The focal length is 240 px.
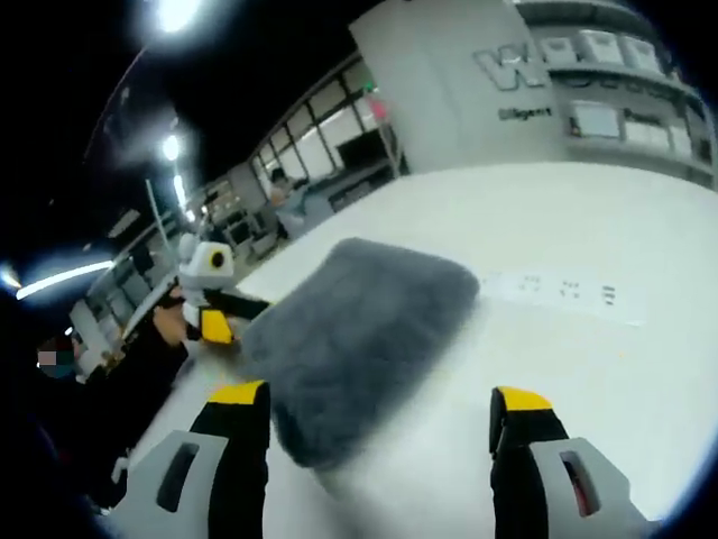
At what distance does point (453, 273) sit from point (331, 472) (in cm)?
18.3

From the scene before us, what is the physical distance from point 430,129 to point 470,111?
1.634 feet

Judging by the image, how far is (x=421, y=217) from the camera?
450 millimetres

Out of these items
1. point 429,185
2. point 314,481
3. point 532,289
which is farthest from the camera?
point 429,185

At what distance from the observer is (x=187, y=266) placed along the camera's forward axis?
244 mm

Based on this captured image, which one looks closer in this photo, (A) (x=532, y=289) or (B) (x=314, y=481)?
(B) (x=314, y=481)

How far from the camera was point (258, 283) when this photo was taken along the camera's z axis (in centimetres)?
49.9

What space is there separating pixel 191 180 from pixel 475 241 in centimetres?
603.7

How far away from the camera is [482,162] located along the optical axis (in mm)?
2040

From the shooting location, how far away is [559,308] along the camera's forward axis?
160mm

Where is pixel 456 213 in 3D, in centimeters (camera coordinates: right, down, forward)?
(14.7, -12.1, 40.5)

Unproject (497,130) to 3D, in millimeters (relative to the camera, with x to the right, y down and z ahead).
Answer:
(1172, -1437, 1734)

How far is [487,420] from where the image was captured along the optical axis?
0.120m

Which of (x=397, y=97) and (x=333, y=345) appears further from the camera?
(x=397, y=97)

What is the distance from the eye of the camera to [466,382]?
5.92 inches

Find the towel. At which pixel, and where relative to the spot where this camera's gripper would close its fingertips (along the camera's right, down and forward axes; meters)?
(359, 337), offset (-0.022, -0.016, 0.032)

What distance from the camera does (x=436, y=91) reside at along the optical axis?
1.775m

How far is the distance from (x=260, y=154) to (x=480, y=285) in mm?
6488
